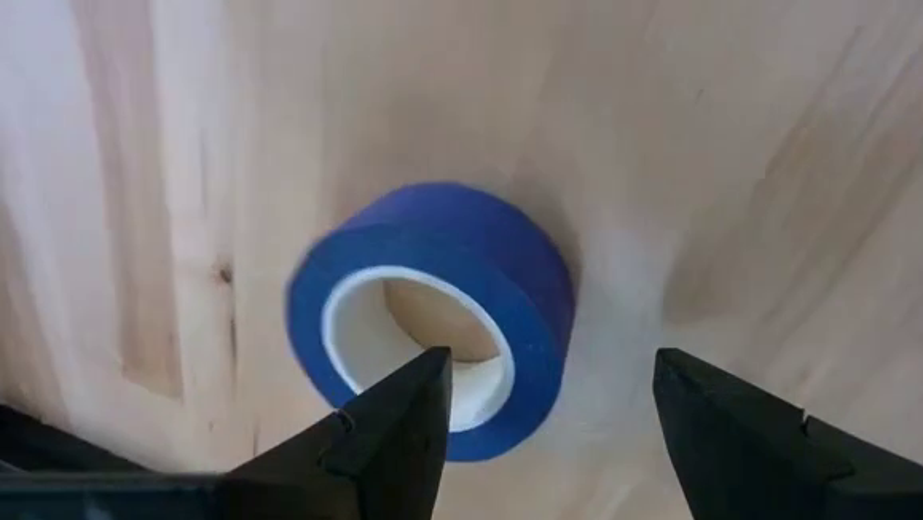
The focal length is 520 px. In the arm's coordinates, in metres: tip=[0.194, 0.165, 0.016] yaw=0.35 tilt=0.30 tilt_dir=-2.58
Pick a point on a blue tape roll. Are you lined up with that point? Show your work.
Blue tape roll: pixel (534, 279)
Spot straight below the gripper: (561, 382)
Gap right in the picture ≈ -0.007 m
Gap up in the picture ≈ 0.023 m
Picture right, in the arm's axes = (cos(yaw), sin(yaw)) = (cos(0.35), sin(0.35)) = (0.939, 0.343)
Picture up, in the arm's axes = (-sin(yaw), cos(yaw)) = (-0.343, 0.939)
Move = gap right × picture right + gap up × picture up = -0.007 × (0.939, 0.343) + 0.023 × (-0.343, 0.939) = (-0.014, 0.019) m
Goal = tip + move = (0.194, 0.165) + (-0.014, 0.019) = (0.180, 0.184) m
Length of the move = √((-0.014)² + 0.019²) = 0.024 m
Lined up (within 0.02 m)? 0.024 ≥ 0.02, so no
